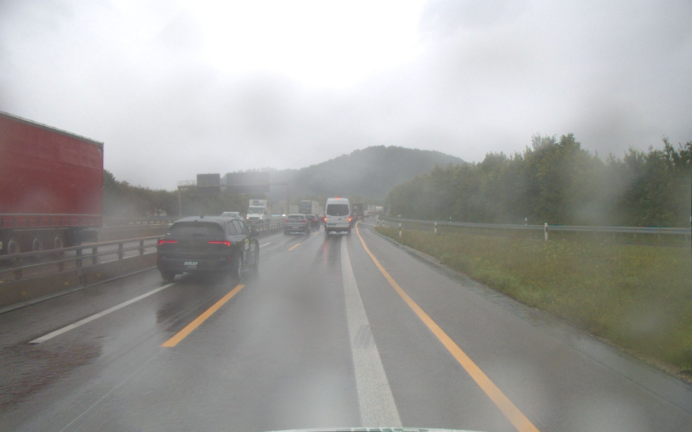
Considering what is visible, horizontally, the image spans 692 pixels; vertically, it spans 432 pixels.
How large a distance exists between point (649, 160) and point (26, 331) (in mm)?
38982

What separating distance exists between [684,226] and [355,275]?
27805 mm

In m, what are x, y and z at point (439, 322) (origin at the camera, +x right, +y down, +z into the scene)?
(1.28, 1.52, 8.43)

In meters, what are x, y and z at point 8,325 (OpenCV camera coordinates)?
(-5.36, 1.68, 9.09)

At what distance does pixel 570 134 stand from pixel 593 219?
12.3 m

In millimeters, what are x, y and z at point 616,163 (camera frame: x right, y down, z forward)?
(18851, -3356, 41415)

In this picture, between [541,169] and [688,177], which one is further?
[541,169]

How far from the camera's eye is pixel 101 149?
21.9 meters

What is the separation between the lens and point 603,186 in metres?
44.0

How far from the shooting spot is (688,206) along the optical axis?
116 feet

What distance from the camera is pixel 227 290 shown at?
12.1 m

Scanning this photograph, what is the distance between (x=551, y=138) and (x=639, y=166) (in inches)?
595

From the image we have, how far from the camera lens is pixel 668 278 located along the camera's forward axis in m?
13.1

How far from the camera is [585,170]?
153ft

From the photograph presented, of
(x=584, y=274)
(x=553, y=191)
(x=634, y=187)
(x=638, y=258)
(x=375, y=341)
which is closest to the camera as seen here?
(x=375, y=341)

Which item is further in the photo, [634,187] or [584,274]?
[634,187]

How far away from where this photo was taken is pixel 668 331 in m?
7.69

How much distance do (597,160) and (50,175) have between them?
1611 inches

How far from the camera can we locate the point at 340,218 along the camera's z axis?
41910 millimetres

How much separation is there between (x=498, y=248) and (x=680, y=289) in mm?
13955

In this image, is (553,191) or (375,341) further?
(553,191)

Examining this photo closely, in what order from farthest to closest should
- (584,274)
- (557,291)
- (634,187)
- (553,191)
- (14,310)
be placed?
(553,191) → (634,187) → (584,274) → (557,291) → (14,310)

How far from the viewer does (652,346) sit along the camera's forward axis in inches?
280
